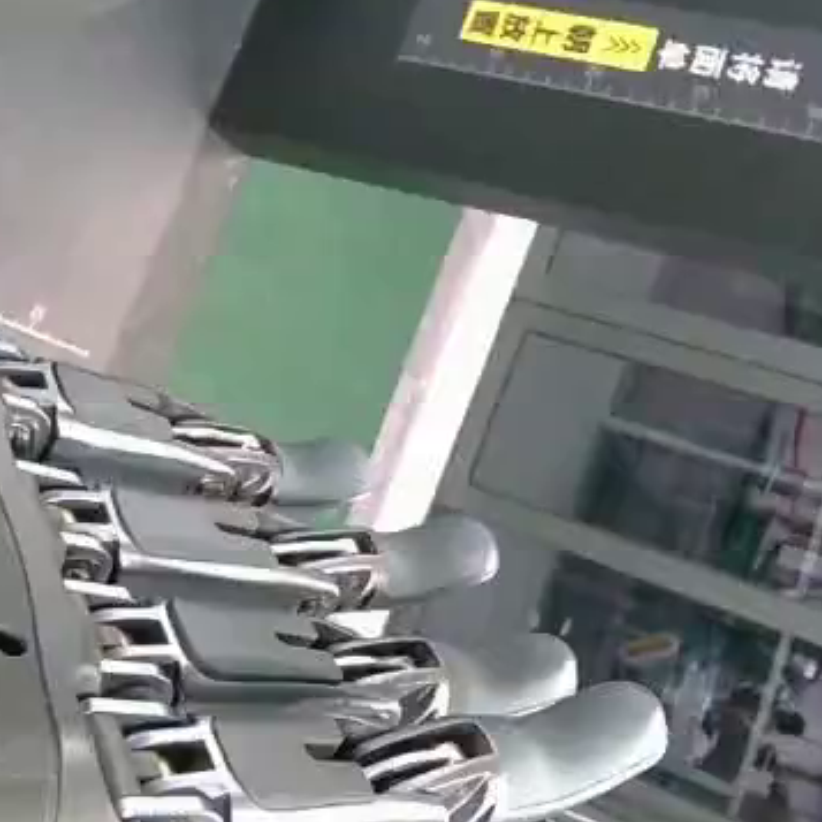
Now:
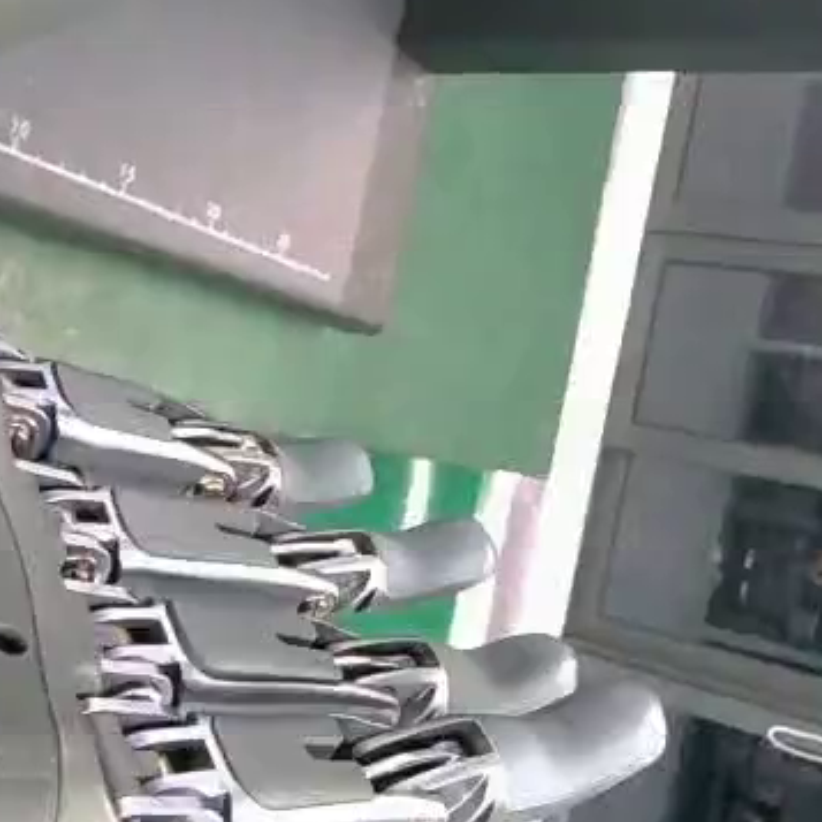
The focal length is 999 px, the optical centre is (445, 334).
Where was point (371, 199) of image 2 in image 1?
[156, 279]
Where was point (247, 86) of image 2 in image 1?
[18, 154]
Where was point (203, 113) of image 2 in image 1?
out of view
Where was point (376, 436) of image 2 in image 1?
hidden
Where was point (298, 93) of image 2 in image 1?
[82, 165]
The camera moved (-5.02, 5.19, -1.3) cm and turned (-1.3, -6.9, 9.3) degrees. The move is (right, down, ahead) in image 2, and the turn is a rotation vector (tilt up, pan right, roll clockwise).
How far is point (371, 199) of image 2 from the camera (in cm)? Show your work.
In image 1: (156, 279)
Lens distortion: small
Without the rotation = (156, 279) rotated by (1.3, 6.9, -9.3) degrees = (275, 295)
Disparity in x = 275 − 371 = -96 px
Pixels from centre = 275 − 445 = -170 px
Depth = (focal length × move right − pixels from centre × move ahead) ÷ disparity = (999 × (-5.02) − (-170) × (-1.3)) ÷ (-96) = (-5014.98 − 221) ÷ (-96) = -5235.98 ÷ (-96) = 54.5 cm
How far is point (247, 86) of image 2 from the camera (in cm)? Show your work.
In image 1: (18, 154)
Lens distortion: small
Without the rotation = (18, 154) rotated by (1.3, 6.9, -9.3) degrees = (128, 198)
Disparity in x = 128 − 247 = -119 px
Pixels from centre = 128 − 445 = -317 px
Depth = (focal length × move right − pixels from centre × move ahead) ÷ disparity = (999 × (-5.02) − (-317) × (-1.3)) ÷ (-119) = (-5014.98 − 412.1) ÷ (-119) = -5427.08 ÷ (-119) = 45.6 cm
